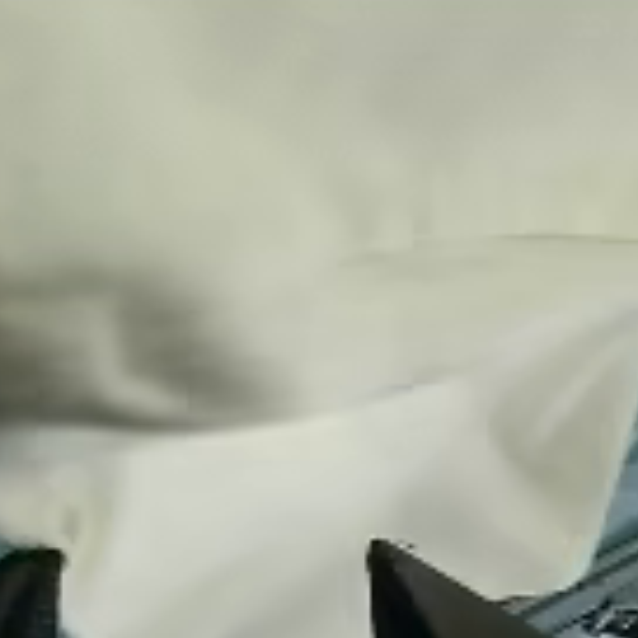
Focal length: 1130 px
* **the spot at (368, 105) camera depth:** 16 cm.
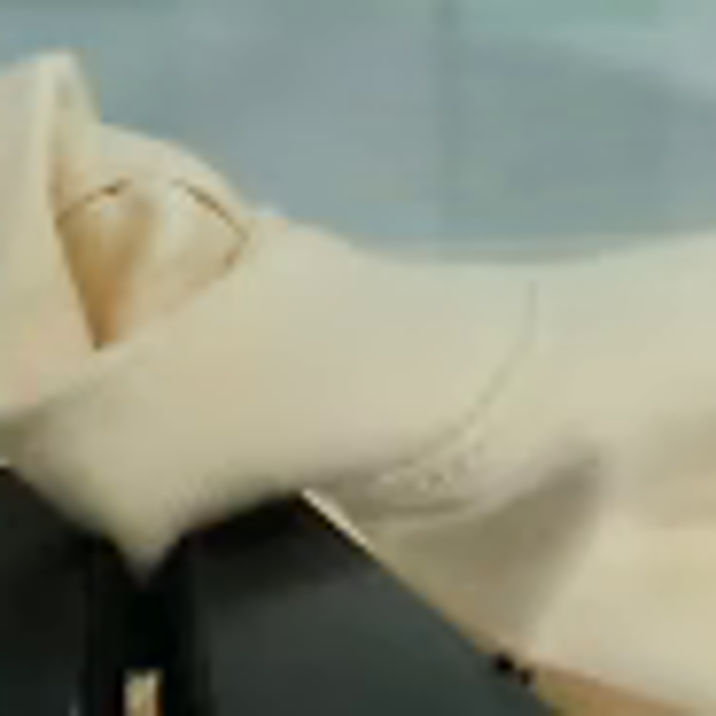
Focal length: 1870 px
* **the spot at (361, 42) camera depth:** 26 cm.
